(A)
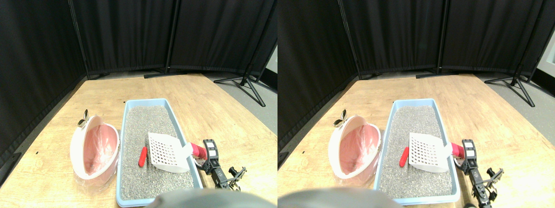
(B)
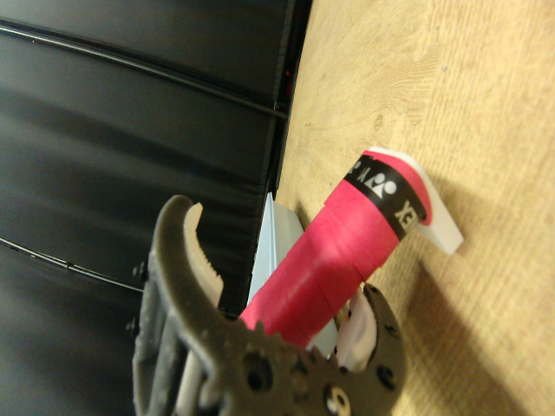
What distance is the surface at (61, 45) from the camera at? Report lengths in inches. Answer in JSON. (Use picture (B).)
{"answer_in": 25.2}
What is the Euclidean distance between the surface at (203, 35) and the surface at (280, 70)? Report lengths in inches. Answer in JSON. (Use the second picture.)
{"answer_in": 8.4}
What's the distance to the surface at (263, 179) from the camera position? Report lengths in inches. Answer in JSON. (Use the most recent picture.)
{"answer_in": 29.7}
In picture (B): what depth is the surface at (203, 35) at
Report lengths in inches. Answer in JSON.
{"answer_in": 25.8}
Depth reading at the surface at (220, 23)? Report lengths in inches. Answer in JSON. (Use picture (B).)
{"answer_in": 25.6}
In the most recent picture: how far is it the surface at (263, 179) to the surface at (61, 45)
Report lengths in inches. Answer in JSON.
{"answer_in": 24.5}
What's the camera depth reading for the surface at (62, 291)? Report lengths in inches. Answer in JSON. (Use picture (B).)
{"answer_in": 28.2}
